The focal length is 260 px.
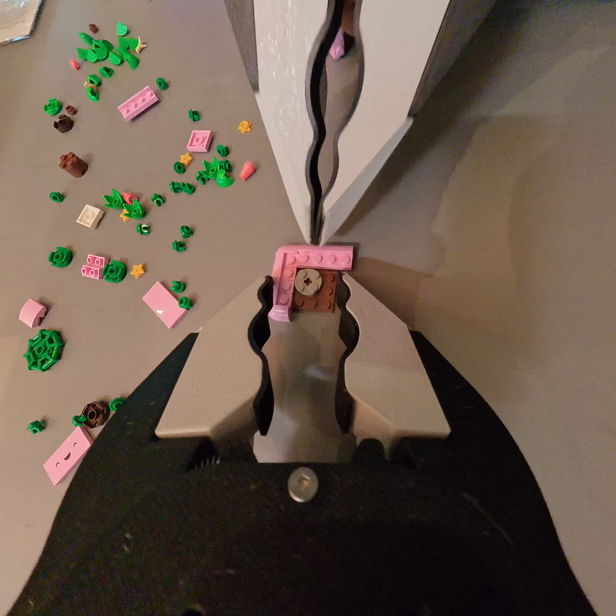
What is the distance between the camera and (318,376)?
0.470ft

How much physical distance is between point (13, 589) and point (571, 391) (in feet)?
1.044

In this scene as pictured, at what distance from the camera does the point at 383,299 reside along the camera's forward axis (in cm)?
14.6

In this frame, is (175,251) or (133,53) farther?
(133,53)

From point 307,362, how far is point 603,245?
0.531 feet

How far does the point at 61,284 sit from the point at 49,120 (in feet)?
0.577

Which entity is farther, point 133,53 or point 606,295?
point 133,53

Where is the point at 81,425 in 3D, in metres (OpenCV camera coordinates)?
(-0.140, 0.073, 0.160)

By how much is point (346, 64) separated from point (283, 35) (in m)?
0.139

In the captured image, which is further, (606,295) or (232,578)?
(606,295)

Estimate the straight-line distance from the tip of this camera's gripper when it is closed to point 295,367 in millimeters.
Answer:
49

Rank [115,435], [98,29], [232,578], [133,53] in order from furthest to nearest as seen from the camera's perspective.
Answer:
[98,29]
[133,53]
[115,435]
[232,578]

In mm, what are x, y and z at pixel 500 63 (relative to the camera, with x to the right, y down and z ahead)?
(121, -155, 163)

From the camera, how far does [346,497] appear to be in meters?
0.048

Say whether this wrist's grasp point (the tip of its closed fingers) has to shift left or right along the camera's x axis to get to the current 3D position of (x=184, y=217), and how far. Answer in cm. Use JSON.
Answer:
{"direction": "left", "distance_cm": 8.9}

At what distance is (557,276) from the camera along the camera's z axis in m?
0.131

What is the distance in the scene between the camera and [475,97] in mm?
162

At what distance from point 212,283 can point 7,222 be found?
0.212m

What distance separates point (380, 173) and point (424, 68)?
8.1cm

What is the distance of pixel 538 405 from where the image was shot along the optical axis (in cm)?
12.0

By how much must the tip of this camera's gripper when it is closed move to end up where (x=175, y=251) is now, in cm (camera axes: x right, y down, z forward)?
(-9.3, -2.6, 2.9)

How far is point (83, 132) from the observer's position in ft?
0.755

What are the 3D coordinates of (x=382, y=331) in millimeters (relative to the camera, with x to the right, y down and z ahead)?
(28, 9, 96)

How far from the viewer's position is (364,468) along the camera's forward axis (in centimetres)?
5.2

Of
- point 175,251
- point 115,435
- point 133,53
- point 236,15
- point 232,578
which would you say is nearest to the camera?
point 232,578

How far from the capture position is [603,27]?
15.5 centimetres

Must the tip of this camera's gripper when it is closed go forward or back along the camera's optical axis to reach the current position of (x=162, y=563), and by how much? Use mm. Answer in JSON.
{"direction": "back", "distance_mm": 112}
